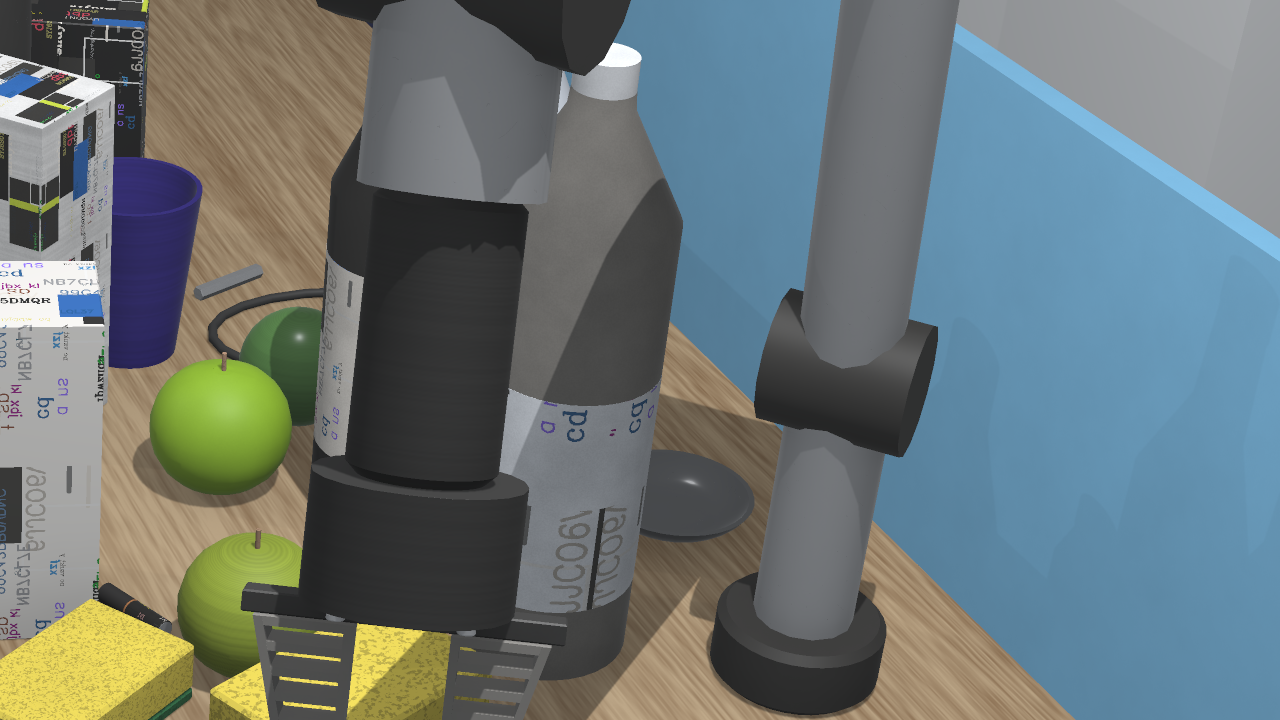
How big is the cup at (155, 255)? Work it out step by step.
Real span ≈ 11.9 cm
Endpoints: (152, 365), (158, 160)
Span in pixels = √((158 − 152)² + (365 − 160)²) = 205 px
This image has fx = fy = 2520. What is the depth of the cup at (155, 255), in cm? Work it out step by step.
Distance from the camera = focal length × real span / span in pixels = 2520 × 11.9 / 205 = 146.3 cm
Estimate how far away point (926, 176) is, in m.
1.105
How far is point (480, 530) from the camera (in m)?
0.648
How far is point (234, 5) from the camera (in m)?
1.974
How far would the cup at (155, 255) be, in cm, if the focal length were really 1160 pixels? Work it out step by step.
Distance from the camera = focal length × real span / span in pixels = 1160 × 11.9 / 205 = 67.3 cm
